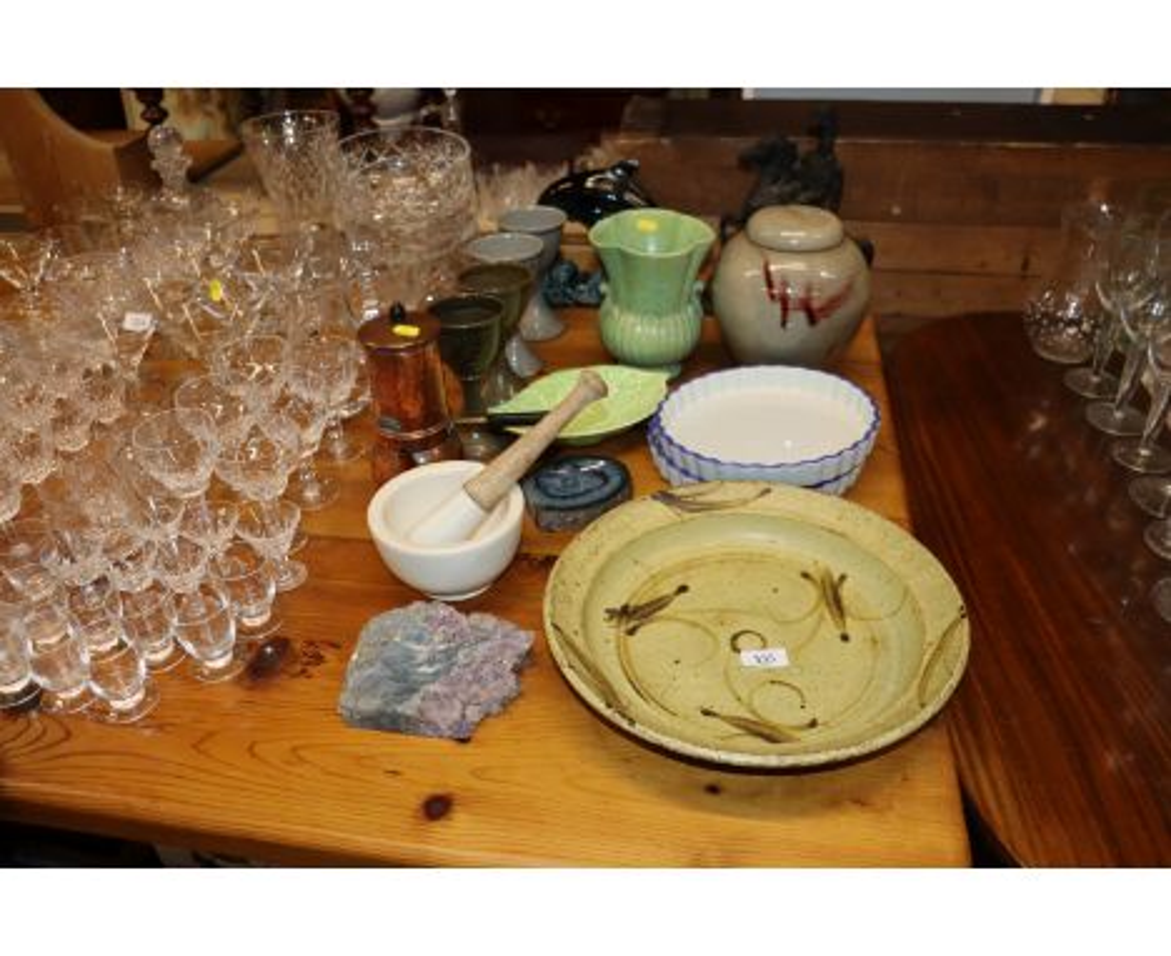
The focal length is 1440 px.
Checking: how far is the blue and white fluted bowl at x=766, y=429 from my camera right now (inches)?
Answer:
The depth is 57.5 inches.
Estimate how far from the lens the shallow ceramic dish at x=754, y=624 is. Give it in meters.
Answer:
It's roughly 1.235 meters from the lens.
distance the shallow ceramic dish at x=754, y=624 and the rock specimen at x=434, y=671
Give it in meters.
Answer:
About 0.276 meters apart.
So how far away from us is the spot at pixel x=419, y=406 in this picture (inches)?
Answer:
Roughly 54.0 inches.
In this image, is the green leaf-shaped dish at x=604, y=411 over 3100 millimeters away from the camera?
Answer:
No.
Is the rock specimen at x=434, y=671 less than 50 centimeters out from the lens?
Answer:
No.
